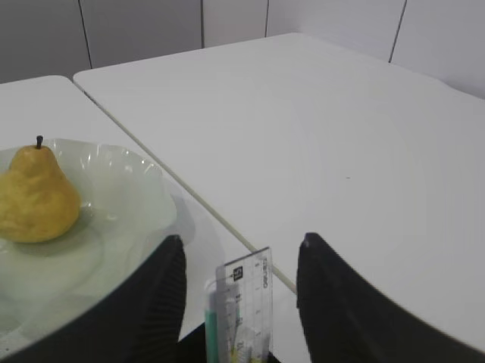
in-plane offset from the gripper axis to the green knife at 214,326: 0.4 inches left and 1.9 inches down.
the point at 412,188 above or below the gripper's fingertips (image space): Above.
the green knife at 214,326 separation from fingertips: 2.0 inches.
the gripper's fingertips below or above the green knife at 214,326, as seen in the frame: Above.
